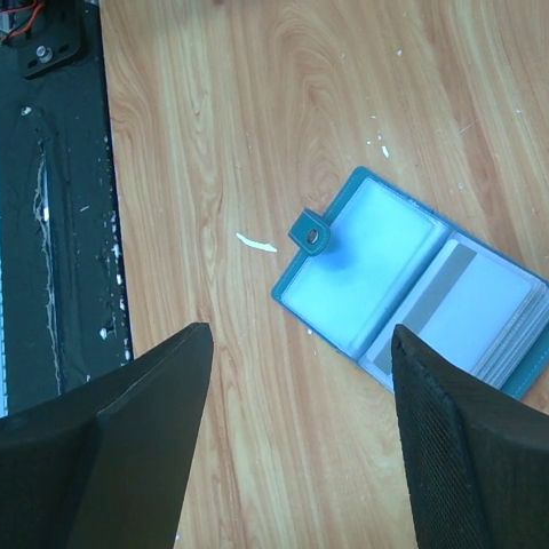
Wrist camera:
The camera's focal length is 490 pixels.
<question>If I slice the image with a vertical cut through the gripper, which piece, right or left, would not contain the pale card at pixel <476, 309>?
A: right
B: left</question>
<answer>B</answer>
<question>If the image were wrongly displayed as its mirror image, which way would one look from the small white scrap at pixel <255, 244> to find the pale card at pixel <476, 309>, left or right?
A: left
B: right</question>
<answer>A</answer>
